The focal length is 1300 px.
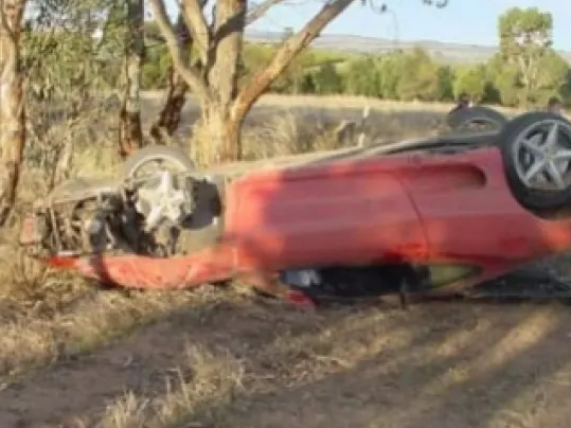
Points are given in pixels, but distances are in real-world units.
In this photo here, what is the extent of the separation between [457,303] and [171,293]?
1731 millimetres

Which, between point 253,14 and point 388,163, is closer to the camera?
point 388,163

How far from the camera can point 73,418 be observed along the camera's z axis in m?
5.23

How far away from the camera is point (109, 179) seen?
8.25 m

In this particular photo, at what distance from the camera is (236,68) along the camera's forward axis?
11.5 meters

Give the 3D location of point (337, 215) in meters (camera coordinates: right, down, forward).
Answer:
(0.29, 0.01, 7.33)

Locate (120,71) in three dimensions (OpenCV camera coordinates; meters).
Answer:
(-1.44, -1.24, 11.39)

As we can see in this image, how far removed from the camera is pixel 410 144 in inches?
307

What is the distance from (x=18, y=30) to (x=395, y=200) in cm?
282

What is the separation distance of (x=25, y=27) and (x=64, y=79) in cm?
60

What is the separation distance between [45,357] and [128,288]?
1.47m

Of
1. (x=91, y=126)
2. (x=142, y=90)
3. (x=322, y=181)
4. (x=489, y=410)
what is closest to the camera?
(x=489, y=410)

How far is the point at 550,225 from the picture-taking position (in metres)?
7.46

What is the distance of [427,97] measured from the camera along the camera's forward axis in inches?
2222

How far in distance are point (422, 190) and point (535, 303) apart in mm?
1148

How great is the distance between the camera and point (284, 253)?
24.3 ft

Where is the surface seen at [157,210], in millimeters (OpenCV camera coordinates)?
(-744, -21, 7597)

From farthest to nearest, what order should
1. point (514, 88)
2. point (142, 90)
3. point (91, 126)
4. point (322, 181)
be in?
point (514, 88)
point (142, 90)
point (91, 126)
point (322, 181)

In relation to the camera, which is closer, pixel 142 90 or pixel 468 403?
pixel 468 403

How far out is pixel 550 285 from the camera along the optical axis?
7.97 m

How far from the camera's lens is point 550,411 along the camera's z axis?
18.5ft

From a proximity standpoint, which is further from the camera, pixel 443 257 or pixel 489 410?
pixel 443 257

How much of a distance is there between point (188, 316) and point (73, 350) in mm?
890
